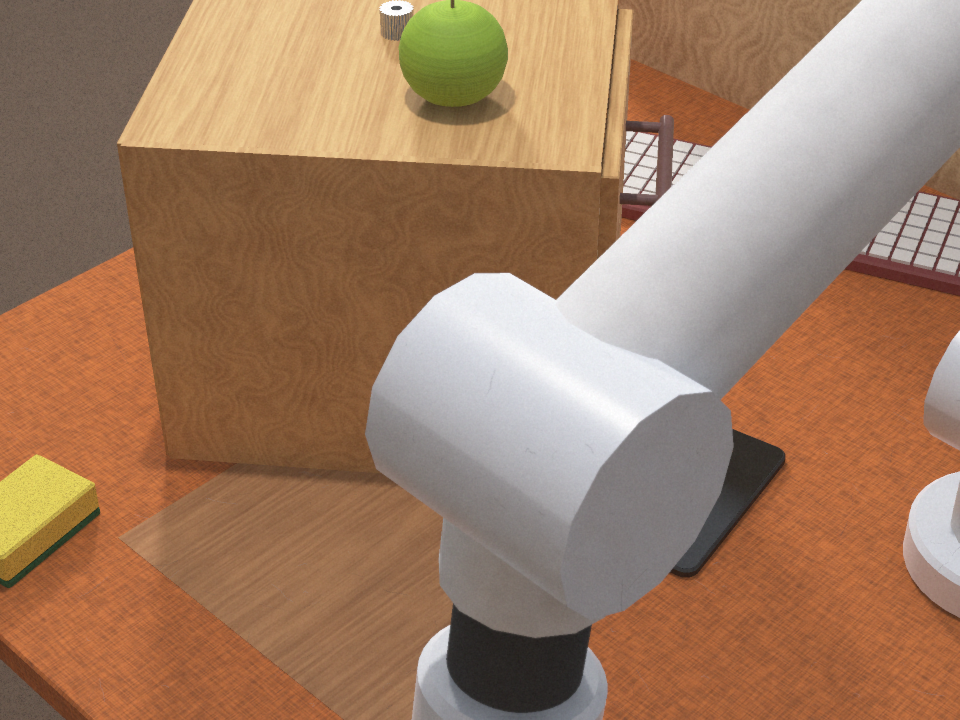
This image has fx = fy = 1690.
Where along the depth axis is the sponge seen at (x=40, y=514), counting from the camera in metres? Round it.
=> 1.2 m
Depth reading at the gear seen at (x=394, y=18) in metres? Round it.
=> 1.2 m
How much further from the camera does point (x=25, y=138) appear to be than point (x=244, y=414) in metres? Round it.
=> 1.7 m
